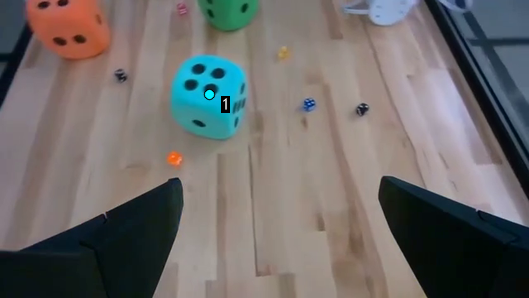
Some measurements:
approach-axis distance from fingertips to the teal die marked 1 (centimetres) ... 22.0
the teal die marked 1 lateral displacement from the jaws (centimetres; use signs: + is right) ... -7.4
